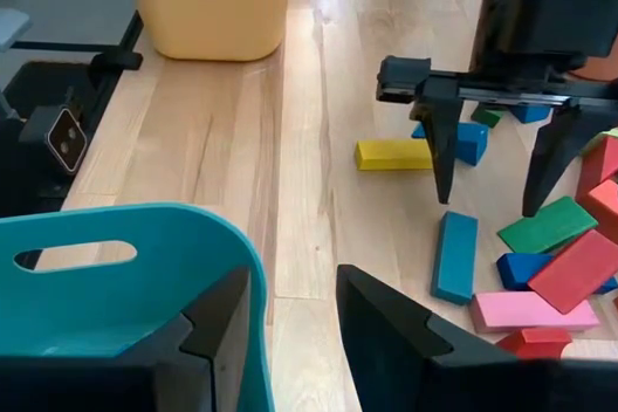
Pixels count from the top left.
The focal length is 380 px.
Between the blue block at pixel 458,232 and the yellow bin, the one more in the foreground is the blue block.
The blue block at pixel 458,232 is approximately 0.03 m in width.
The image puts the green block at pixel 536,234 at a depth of 0.29 m.
